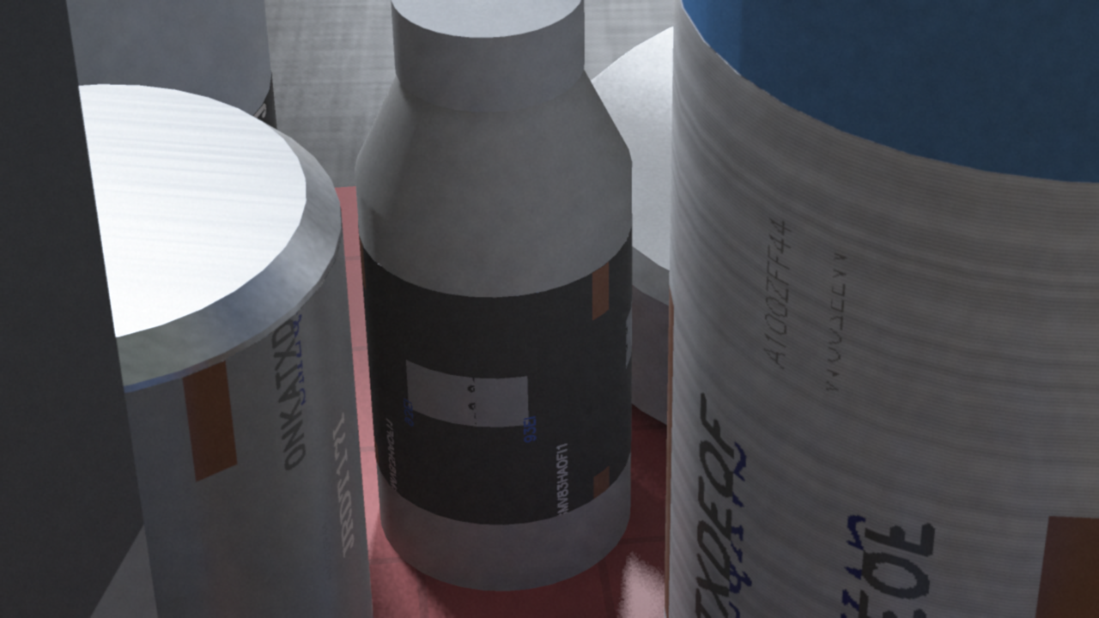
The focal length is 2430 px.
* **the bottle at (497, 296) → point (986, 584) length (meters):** 0.13
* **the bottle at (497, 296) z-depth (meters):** 0.38
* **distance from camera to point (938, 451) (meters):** 0.26
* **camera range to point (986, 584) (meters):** 0.27
